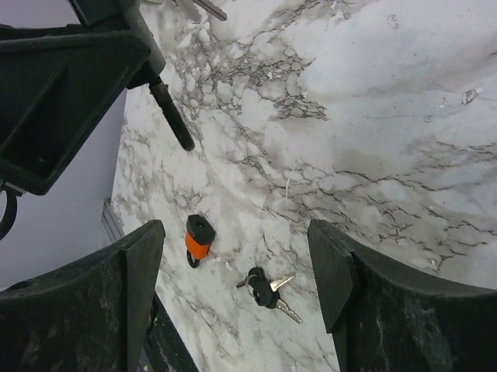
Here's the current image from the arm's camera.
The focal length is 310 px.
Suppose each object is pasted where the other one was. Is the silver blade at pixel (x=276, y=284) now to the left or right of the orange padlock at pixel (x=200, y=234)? Left
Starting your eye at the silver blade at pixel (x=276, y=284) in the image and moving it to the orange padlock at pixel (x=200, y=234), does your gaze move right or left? Left
